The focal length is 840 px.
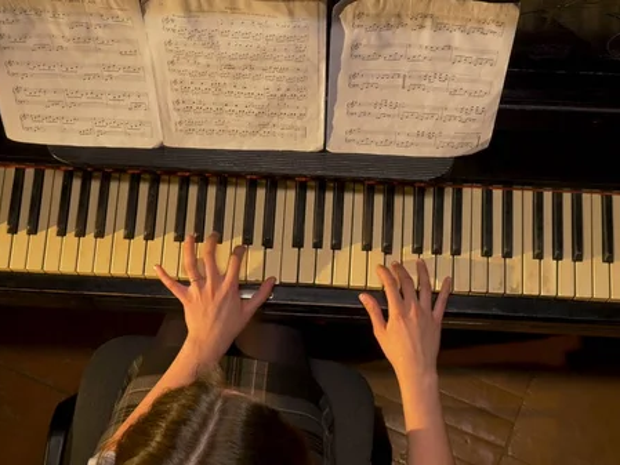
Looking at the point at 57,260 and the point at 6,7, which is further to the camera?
the point at 57,260

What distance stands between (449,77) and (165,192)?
0.60m

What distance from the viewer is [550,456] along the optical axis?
2.16 meters

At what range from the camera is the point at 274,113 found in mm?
1358

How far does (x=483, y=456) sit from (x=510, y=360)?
256 millimetres

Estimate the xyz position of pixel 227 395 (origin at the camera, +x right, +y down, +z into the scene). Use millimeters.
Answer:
(-127, 249, 1276)

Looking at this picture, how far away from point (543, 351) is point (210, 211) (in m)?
1.08

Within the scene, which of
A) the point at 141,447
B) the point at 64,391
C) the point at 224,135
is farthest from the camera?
the point at 64,391

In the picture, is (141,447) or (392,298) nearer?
(141,447)

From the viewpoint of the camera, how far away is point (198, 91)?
1.34 metres

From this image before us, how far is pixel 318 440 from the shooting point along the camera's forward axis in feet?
4.97

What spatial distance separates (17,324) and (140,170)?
94 centimetres

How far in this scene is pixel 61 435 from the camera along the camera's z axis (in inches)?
61.2

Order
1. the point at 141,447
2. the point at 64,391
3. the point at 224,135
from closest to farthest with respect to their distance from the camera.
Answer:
1. the point at 141,447
2. the point at 224,135
3. the point at 64,391

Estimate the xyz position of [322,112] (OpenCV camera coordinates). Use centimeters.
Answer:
(2, -19, 136)

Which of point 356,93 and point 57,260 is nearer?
point 356,93

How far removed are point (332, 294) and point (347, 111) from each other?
1.27 feet

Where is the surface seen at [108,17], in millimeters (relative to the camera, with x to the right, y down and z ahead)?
(-301, -322, 1243)

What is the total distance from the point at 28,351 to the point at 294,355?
2.90 ft

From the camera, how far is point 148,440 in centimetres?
118

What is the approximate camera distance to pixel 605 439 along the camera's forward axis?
7.13 ft

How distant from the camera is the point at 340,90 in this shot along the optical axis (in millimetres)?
1325

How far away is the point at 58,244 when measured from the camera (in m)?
1.57
